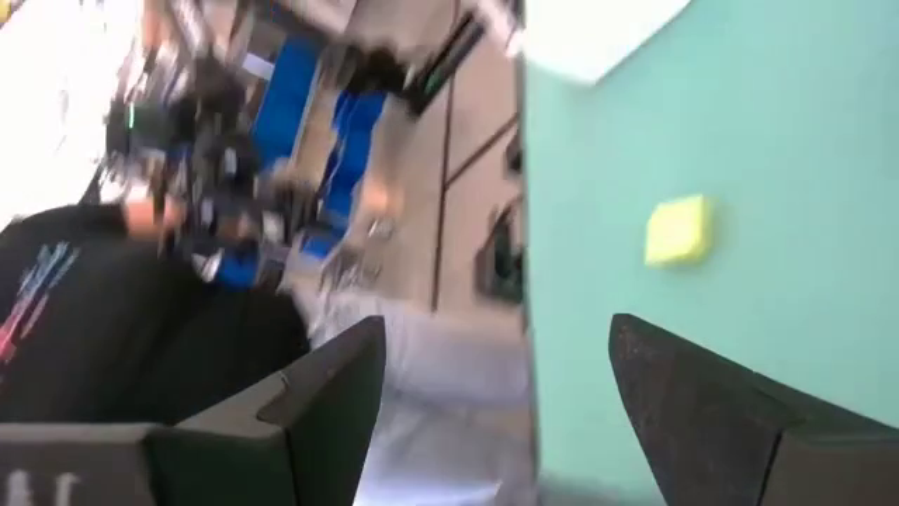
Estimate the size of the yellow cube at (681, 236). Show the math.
Real span ≈ 4.0 cm
Endpoints: (681, 197), (681, 266)
Span in the image = 266 - 197 = 69 px
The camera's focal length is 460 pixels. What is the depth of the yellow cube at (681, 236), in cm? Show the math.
Depth = focal length · real span / span in the image = 460 · 4.0 / 69 = 26.7 cm
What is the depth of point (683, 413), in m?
0.08
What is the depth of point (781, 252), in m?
0.22
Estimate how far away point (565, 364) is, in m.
0.33
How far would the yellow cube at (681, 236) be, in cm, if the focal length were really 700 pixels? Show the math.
Depth = focal length · real span / span in the image = 700 · 4.0 / 69 = 40.6 cm
